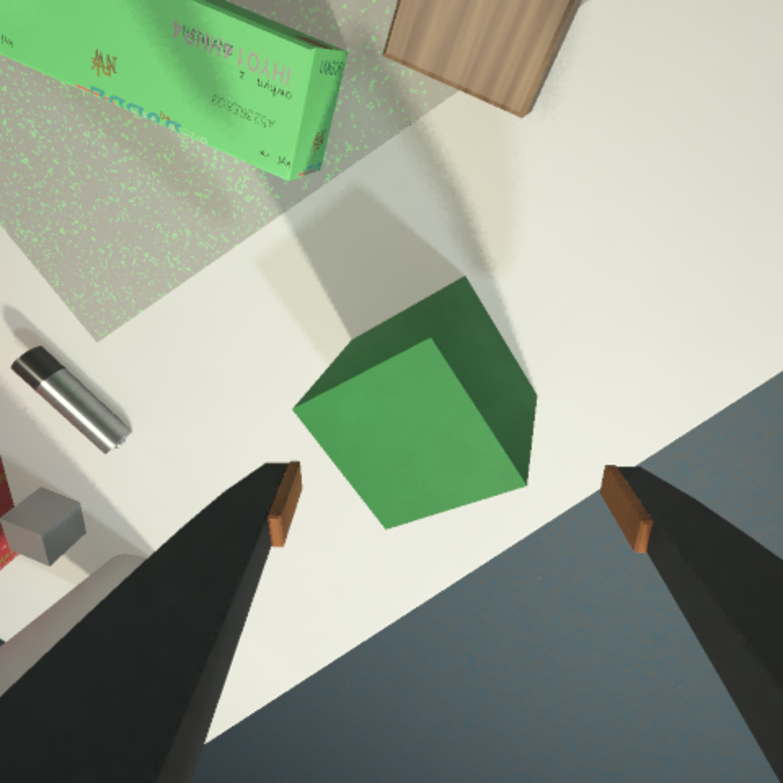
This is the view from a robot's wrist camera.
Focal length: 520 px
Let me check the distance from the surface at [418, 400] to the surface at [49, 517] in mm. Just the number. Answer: 230
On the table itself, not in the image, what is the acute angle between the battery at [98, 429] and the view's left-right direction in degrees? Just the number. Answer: 47
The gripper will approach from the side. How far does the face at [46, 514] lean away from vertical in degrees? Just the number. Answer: 0
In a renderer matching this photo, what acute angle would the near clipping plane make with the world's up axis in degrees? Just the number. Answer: 55
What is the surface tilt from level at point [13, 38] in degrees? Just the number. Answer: 0
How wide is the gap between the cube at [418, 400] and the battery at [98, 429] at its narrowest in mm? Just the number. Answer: 115
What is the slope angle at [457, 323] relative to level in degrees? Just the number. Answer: 90
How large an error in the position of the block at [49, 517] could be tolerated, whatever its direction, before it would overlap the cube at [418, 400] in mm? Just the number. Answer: 192
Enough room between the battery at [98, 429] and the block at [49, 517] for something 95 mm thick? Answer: Nope.
